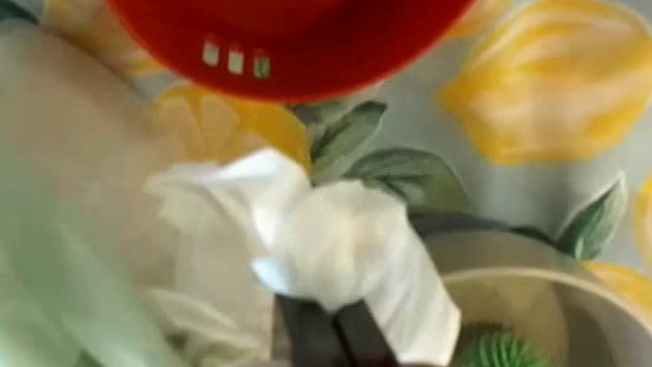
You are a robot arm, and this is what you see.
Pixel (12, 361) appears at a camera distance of 6 inches.
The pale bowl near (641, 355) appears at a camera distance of 15 inches.
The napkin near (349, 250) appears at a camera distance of 7 inches.
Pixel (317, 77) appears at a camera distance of 12 inches.
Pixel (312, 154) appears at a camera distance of 15 inches.
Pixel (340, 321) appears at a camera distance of 6 inches.
